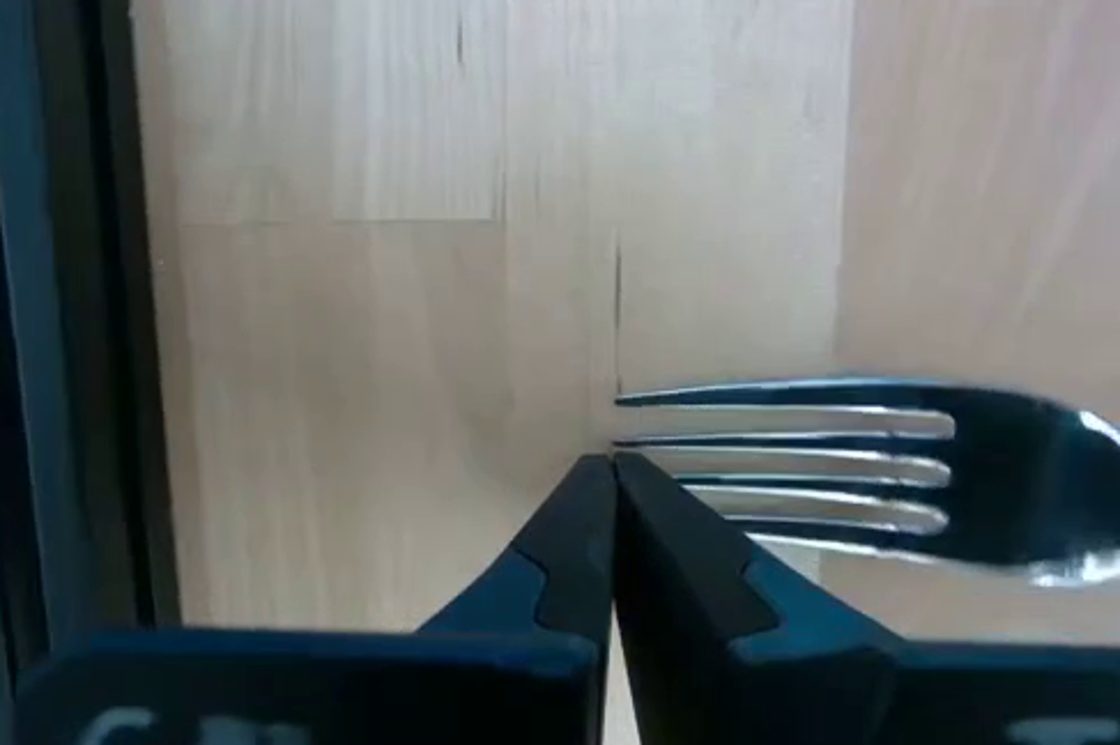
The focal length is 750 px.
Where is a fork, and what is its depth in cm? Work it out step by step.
Pixel: (1061, 511)
Opposite edges: (930, 560), (957, 385)
Apparent size = √((957 - 930)² + (560 - 385)²) = 177 px
Physical size ≈ 2.6 cm
Depth = focal length · physical size / apparent size = 750 · 2.6 / 177 = 11.0 cm
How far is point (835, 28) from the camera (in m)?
0.099
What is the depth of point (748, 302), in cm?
10.6
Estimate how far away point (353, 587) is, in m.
0.115
